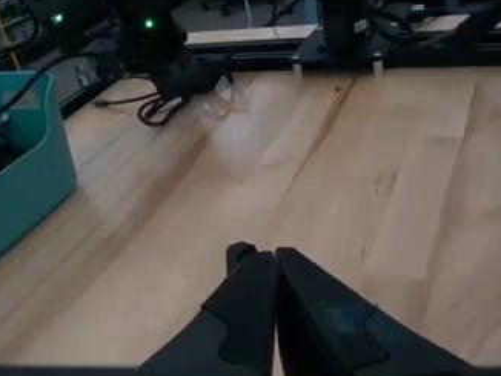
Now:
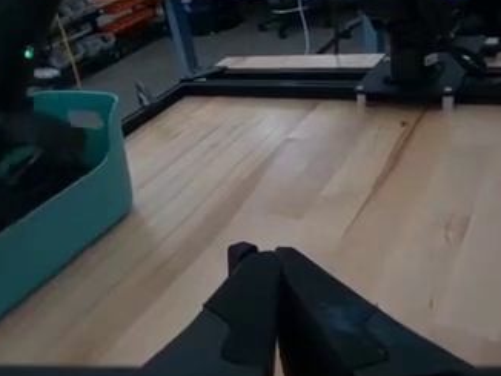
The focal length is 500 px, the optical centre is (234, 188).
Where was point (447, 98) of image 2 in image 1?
[378, 63]
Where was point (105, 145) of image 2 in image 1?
[43, 123]
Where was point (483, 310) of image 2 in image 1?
[409, 254]
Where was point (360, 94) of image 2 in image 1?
[296, 63]
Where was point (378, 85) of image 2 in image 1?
[313, 54]
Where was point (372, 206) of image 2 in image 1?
[309, 168]
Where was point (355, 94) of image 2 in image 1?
[291, 64]
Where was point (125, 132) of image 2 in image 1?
[64, 112]
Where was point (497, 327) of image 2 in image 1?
[421, 268]
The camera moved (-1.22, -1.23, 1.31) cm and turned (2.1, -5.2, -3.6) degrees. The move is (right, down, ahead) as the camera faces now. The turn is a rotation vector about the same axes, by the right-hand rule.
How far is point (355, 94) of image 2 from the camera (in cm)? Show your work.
In image 1: (291, 64)
Lens distortion: small
Without the rotation = (291, 64) rotated by (-2.1, 5.2, 3.6) degrees = (344, 87)
Disparity in x = 344 - 355 = -11 px
Pixels from centre = 344 - 234 = 110 px
Depth = (focal length · move right - pixels from centre · move ahead) / disparity = (500 · (-1.22) - 110 · 1.31) / (-11) = (-610 - 144.1) / (-11) = -754.1 / (-11) = 68.6 cm
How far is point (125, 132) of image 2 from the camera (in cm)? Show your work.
In image 1: (64, 112)
Lens distortion: small
Without the rotation = (64, 112) rotated by (-2.1, 5.2, 3.6) degrees = (118, 124)
Disparity in y = 124 - 132 = -8 px, too small to triangulate
Depth ≈ 74.1 cm
